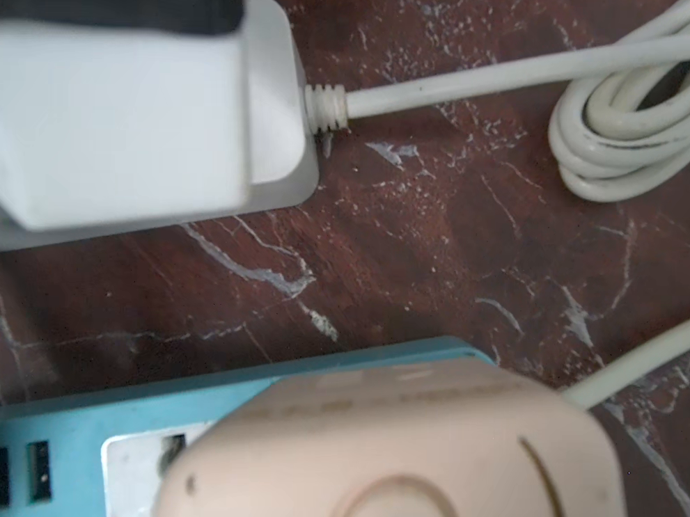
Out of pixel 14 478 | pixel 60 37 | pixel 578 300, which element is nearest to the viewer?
pixel 60 37

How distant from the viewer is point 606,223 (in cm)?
14.9

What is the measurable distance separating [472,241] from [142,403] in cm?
10.3

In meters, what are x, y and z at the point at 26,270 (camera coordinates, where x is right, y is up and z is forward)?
(-0.097, -0.003, 0.156)

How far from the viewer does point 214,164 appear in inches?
2.20

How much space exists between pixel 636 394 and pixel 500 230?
6.6 cm

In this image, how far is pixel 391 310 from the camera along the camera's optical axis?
150 millimetres

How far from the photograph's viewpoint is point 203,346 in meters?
0.152

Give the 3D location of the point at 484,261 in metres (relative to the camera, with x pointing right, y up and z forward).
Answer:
(0.046, -0.001, 0.150)

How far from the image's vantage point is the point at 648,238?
148 millimetres

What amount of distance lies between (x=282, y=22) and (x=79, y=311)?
10.2 centimetres

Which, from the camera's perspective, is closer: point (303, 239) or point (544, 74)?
point (544, 74)

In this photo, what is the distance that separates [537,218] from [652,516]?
95mm

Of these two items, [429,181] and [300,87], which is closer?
[300,87]

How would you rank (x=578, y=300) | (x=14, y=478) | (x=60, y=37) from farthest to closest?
(x=578, y=300) → (x=14, y=478) → (x=60, y=37)

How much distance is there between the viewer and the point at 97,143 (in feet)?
0.169

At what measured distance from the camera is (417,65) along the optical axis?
157mm

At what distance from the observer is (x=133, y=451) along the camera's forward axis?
4.65 inches

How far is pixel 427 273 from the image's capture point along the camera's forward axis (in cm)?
15.0

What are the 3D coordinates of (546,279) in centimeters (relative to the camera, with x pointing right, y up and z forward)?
(6.7, -0.6, 14.8)

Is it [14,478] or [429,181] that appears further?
[429,181]

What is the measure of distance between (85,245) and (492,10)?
152 mm

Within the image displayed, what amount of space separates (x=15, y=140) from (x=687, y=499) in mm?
187
